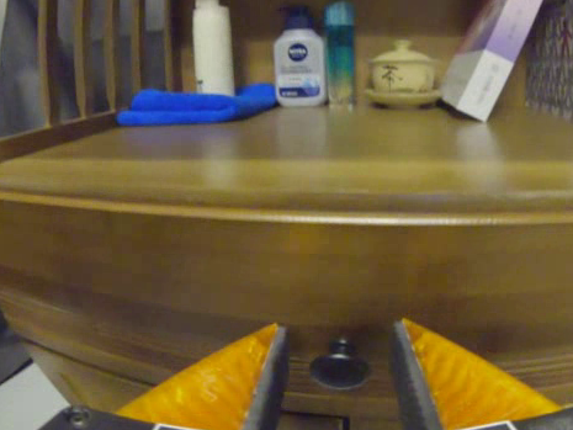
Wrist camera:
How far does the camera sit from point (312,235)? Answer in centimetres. about 14.4cm
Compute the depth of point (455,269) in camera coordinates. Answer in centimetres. about 13.7cm
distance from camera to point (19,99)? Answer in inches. about 33.4in
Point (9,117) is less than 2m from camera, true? yes
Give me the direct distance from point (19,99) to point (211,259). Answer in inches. about 41.4in
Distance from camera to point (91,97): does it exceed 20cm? yes
